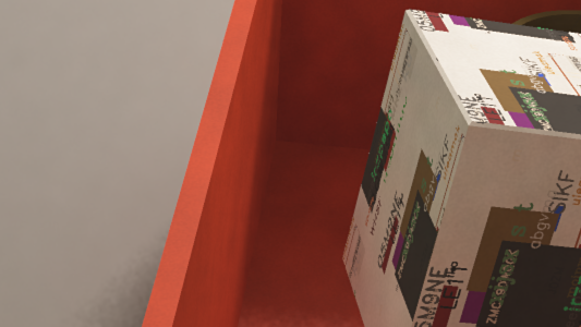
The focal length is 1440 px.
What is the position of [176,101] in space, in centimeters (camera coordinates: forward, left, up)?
(62.4, 4.9, 2.7)

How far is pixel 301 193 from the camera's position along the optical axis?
22.42 inches

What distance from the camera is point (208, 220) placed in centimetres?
38.4

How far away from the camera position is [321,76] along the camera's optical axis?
578 millimetres

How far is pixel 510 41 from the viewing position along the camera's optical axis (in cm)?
35.4

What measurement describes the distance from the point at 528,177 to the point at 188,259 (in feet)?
0.29

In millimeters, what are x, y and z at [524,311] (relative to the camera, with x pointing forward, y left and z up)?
(331, -54, -34)

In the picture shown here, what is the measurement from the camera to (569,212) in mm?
320

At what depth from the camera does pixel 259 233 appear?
1.797ft

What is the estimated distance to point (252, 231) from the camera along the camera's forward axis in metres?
0.53

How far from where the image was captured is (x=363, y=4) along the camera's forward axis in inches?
21.91

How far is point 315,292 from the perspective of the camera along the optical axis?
0.52 metres

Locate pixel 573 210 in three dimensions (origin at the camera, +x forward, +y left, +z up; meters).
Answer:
(0.320, -0.063, -0.011)
